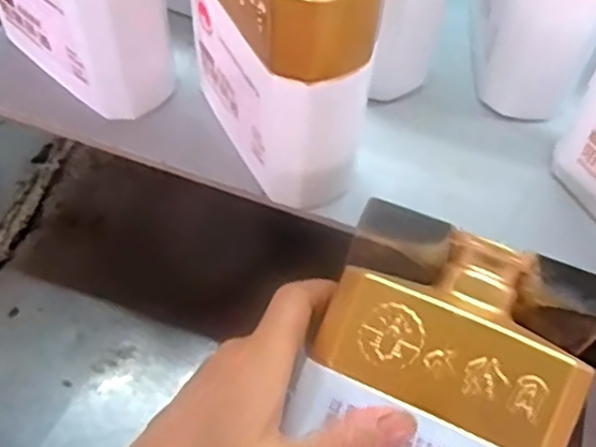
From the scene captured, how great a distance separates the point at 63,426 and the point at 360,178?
0.728 feet

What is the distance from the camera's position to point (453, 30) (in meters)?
0.419

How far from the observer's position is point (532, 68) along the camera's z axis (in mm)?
362

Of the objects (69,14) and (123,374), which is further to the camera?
(123,374)

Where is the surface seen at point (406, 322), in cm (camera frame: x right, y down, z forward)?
(4.5, 4.0, 28.3)

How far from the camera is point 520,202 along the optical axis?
1.170 ft

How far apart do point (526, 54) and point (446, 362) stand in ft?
0.574

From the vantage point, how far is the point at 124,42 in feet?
1.103

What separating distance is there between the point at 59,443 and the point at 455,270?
9.73 inches

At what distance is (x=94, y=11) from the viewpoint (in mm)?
315

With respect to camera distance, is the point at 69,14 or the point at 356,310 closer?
the point at 356,310

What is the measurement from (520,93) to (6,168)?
0.360 metres

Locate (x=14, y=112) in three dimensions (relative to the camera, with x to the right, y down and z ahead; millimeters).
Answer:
(-158, -63, 387)

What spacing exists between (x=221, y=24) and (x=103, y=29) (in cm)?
6.0

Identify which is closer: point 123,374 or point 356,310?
point 356,310

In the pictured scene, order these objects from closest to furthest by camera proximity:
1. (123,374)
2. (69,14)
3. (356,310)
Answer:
(356,310)
(69,14)
(123,374)

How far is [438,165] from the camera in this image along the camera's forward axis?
1.206ft

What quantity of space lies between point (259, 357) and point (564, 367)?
123mm

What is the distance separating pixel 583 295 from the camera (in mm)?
307

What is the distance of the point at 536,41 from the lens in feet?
1.138

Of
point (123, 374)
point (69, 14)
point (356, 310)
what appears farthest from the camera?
point (123, 374)

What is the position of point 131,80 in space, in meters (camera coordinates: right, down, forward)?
(-0.086, -0.074, 0.357)

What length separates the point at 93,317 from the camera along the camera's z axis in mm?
443
